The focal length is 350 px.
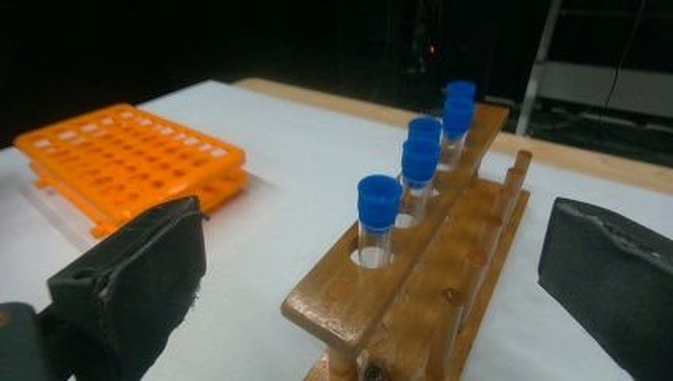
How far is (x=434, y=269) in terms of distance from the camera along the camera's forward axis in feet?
0.774

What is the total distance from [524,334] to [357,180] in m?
0.202

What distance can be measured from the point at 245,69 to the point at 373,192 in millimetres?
1594

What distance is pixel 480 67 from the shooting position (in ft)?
5.226

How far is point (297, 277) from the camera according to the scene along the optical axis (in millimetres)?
256

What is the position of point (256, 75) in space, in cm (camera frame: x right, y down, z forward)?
(-37.9, -54.6, 164.2)

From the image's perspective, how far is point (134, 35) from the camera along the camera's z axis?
1.086 metres

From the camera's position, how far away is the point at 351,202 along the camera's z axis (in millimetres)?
327

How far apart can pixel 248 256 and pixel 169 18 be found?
1.216 meters

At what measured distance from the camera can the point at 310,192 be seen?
34.4cm

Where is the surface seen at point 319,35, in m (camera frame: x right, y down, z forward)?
(-0.072, -0.699, 1.560)

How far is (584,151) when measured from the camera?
16.46 inches

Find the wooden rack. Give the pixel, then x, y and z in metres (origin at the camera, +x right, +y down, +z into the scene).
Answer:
(373, 305), at (0.015, 0.045, 0.133)

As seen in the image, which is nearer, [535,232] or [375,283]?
[375,283]

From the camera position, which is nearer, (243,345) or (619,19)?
(243,345)

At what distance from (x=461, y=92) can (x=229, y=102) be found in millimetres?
449

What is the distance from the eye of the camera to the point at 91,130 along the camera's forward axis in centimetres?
38.1

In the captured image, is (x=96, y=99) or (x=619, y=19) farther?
(x=619, y=19)
